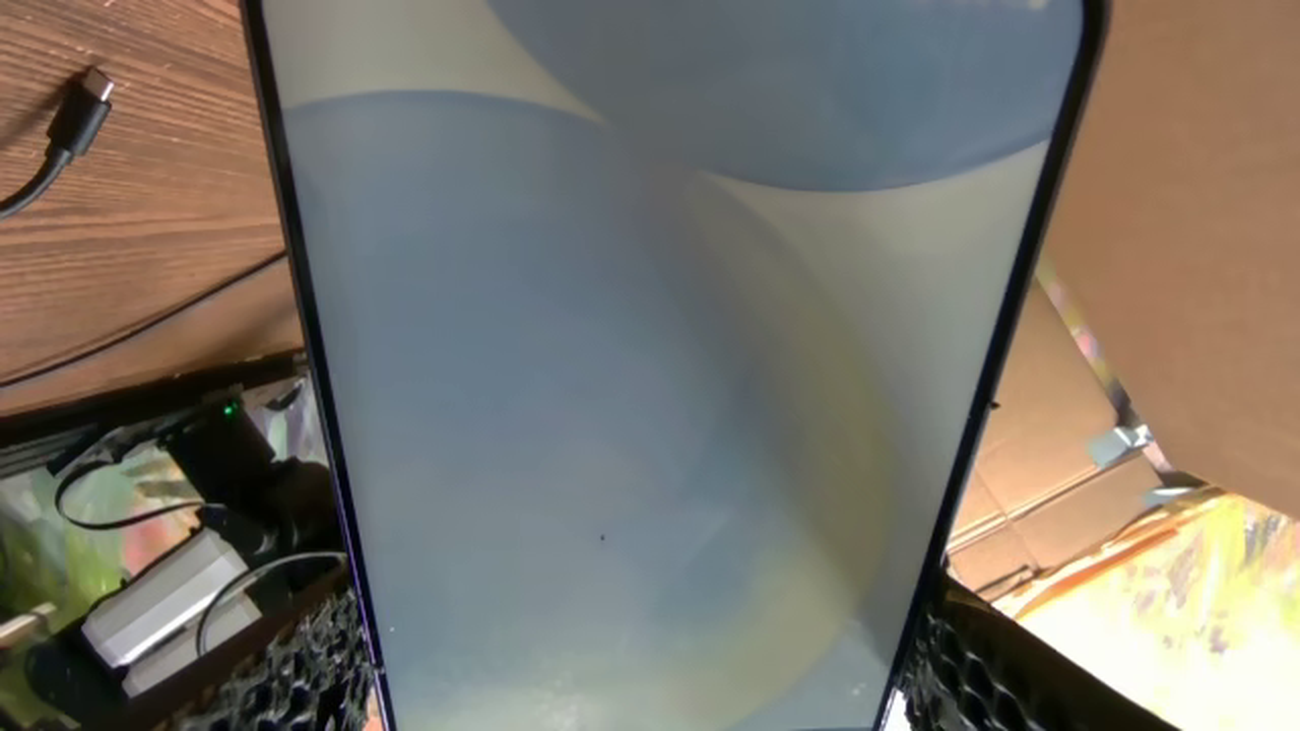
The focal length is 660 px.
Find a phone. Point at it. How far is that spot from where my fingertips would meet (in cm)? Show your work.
Where the fingertips would meet: pixel (645, 600), depth: about 9.5 cm
Phone: pixel (665, 216), depth: about 6.5 cm
Ahead = object depth - fingertip depth = 6.5 - 9.5 = -3.0 cm
Right of the fingertips: about 0.2 cm
Down from the fingertips: about -4.8 cm
Total distance = sqrt(ahead^2 + right^2 + down^2) = sqrt((-3.0)^2 + 0.2^2 + (-4.8)^2) = 5.7 cm
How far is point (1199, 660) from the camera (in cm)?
98.8
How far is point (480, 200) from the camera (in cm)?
6.4
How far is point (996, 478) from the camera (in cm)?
99.1
